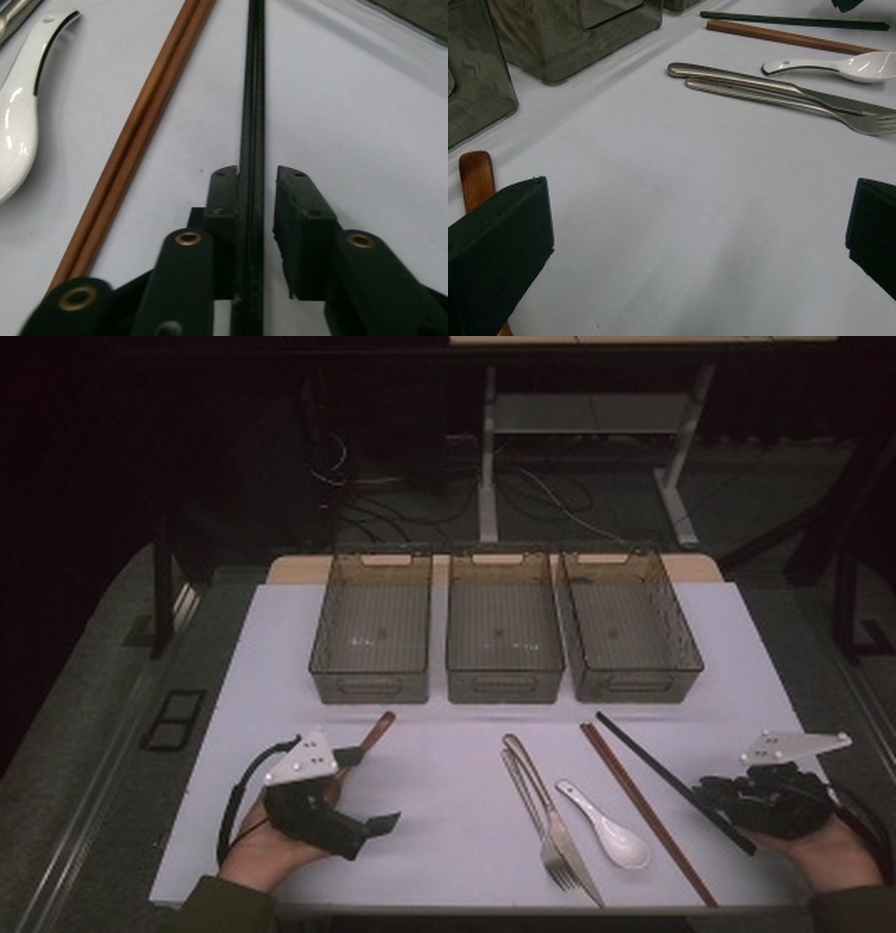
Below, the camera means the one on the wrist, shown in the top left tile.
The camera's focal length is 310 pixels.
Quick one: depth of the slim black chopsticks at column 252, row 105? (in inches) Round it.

Seen from the camera, the slim black chopsticks at column 252, row 105 lie at a depth of 6 inches.

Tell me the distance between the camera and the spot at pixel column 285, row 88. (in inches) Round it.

The spot at pixel column 285, row 88 lies at roughly 6 inches from the camera.

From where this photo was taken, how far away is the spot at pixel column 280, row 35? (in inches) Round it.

Relative to the camera, the spot at pixel column 280, row 35 sits at a depth of 7 inches.

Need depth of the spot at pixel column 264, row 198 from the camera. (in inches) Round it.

The distance from the camera to the spot at pixel column 264, row 198 is 4 inches.

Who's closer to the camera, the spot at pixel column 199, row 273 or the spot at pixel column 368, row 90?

The nearer to the camera, of the spot at pixel column 199, row 273 and the spot at pixel column 368, row 90, is the spot at pixel column 199, row 273.

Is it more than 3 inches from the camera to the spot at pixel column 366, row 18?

yep

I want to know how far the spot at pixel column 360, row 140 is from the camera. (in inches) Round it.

The camera is separated from the spot at pixel column 360, row 140 by 6 inches.

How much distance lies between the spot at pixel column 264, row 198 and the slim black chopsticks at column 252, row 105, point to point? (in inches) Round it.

The real-world distance between the spot at pixel column 264, row 198 and the slim black chopsticks at column 252, row 105 is approximately 2 inches.

